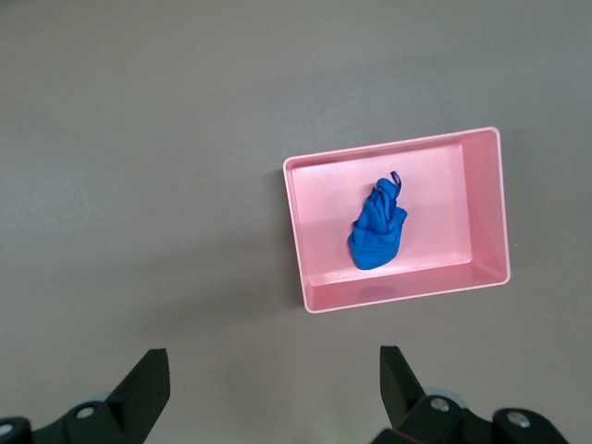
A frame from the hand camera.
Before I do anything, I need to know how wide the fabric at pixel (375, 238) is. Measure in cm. Somewhere near 7.3 cm.
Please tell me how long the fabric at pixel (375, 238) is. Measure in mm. 169 mm, roughly.
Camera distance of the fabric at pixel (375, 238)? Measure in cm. 61.0 cm from the camera.
